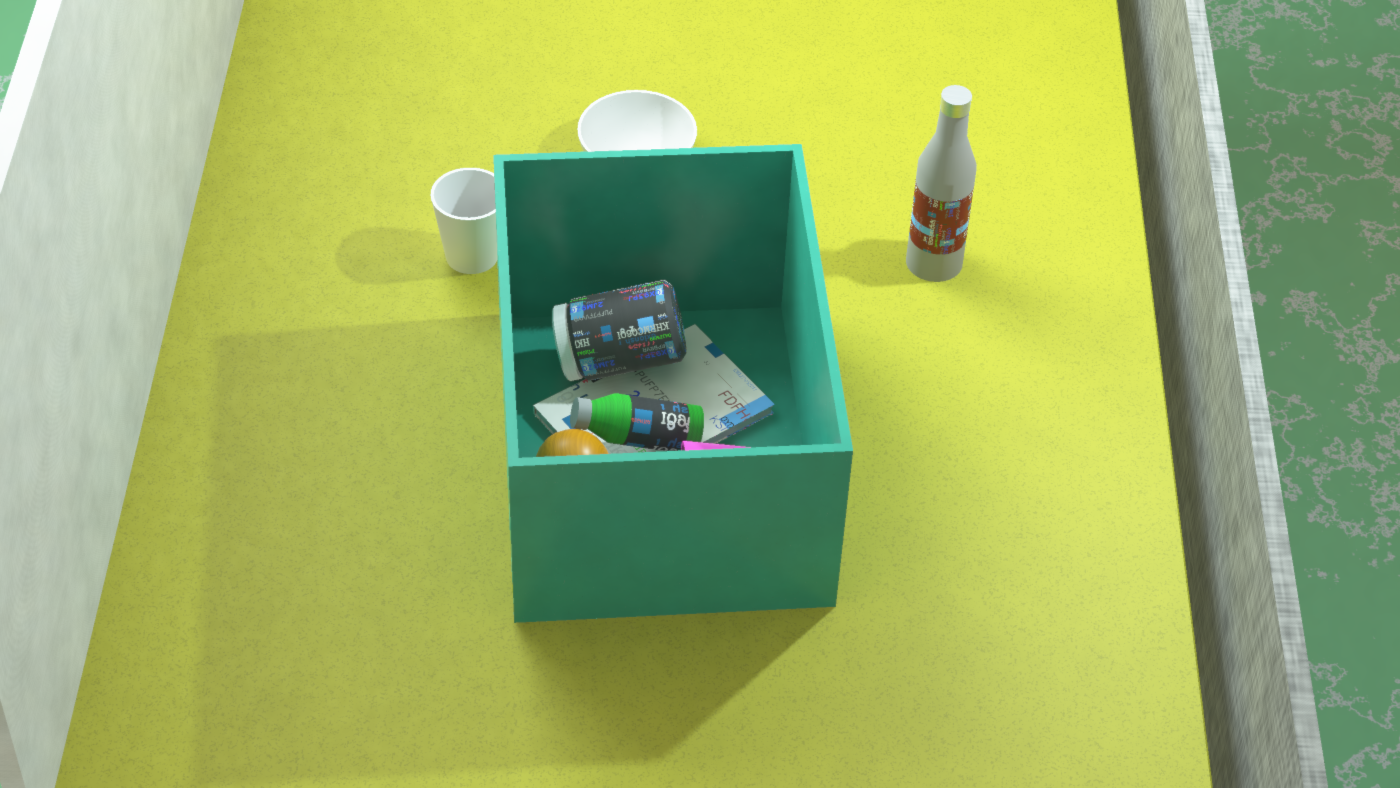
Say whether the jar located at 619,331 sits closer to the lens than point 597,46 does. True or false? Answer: True
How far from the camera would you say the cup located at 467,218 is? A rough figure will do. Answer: 9 feet
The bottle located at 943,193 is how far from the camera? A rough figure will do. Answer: 9 feet
